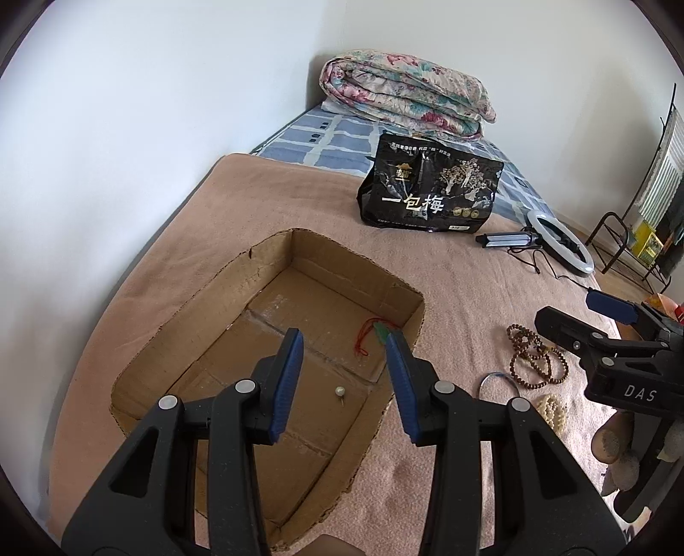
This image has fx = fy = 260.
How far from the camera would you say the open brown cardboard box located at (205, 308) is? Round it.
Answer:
~21 cm
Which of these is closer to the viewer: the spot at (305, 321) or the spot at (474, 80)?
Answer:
The spot at (305, 321)
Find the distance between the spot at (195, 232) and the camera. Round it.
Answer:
~34 cm
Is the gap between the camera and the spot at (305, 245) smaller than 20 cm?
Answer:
Nope
